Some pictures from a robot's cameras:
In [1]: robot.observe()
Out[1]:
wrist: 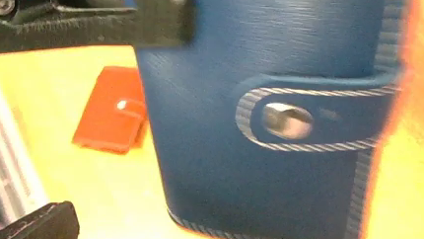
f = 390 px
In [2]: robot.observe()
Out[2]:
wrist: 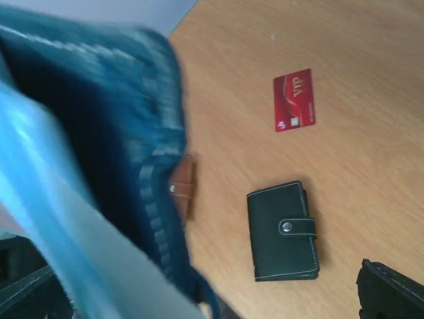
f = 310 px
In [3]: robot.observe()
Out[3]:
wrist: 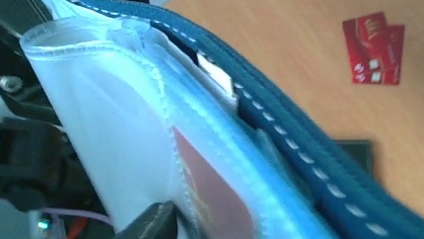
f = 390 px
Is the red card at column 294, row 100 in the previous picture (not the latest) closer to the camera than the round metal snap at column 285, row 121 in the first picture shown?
no
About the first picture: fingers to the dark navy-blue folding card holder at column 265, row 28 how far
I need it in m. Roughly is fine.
approximately 0.05 m
